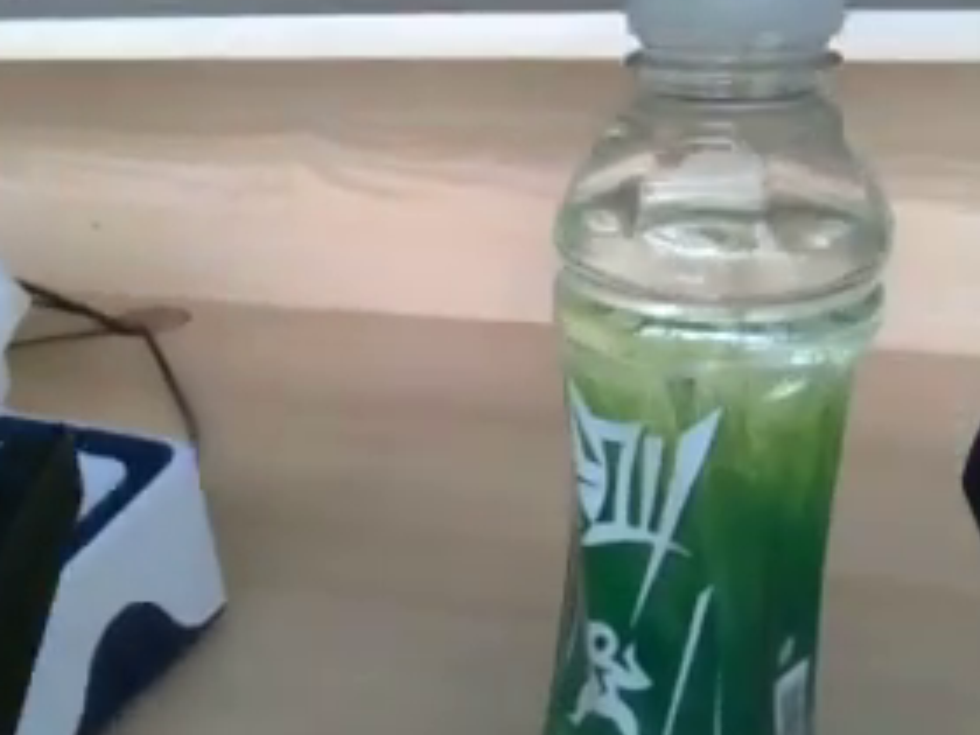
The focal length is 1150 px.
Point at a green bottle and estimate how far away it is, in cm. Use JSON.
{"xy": [708, 540], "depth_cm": 23.9}
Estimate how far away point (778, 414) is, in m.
0.225
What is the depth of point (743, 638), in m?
0.252
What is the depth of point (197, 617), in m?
0.374
